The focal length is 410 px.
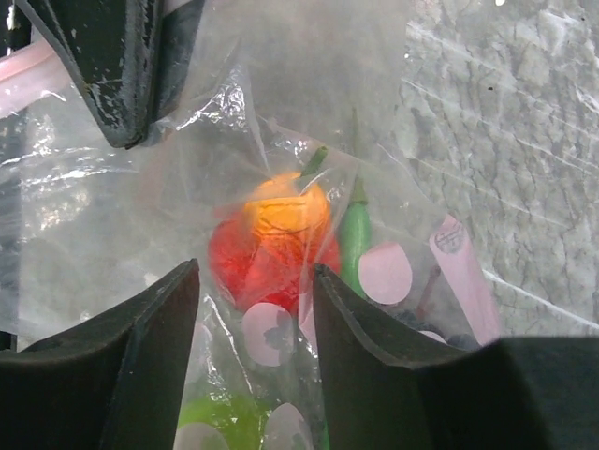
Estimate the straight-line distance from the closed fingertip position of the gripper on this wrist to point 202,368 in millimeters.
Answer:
83

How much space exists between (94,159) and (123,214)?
1.31 inches

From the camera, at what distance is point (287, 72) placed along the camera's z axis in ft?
0.721

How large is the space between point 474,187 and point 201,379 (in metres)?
0.177

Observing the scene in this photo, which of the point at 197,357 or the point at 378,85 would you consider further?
the point at 378,85

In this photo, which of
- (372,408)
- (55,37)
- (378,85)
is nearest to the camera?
(372,408)

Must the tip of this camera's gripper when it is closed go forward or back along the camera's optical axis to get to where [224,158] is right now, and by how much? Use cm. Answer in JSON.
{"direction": "forward", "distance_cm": 6.9}

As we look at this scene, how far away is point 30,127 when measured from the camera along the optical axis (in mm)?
207

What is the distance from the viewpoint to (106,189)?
0.693ft

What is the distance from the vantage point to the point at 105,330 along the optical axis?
0.272 ft

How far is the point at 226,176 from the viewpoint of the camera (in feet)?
0.712

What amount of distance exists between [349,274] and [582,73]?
0.185 metres

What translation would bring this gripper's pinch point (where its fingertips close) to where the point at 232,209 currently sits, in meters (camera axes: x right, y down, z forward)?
(-0.019, -0.026, 0.069)

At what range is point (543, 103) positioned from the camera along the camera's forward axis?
23.3 centimetres

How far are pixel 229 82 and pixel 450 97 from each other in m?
0.121

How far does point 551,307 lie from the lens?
0.234 m

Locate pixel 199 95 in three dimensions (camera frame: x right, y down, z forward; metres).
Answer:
(-0.054, -0.070, 0.215)

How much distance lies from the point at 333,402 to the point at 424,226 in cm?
13.8

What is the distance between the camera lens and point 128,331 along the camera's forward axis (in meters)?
0.083

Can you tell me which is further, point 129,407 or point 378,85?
point 378,85

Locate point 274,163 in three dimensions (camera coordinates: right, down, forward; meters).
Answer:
(-0.014, -0.033, 0.220)

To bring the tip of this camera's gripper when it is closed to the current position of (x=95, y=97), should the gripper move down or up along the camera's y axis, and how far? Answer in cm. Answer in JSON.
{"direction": "up", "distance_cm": 5.3}

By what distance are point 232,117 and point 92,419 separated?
0.178 m

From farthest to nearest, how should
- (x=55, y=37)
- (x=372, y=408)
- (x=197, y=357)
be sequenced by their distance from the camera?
1. (x=197, y=357)
2. (x=55, y=37)
3. (x=372, y=408)

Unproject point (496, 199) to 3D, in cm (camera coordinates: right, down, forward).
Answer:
(10.7, -1.4, 23.1)

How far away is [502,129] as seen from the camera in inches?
9.08

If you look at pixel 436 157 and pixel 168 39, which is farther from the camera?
pixel 436 157
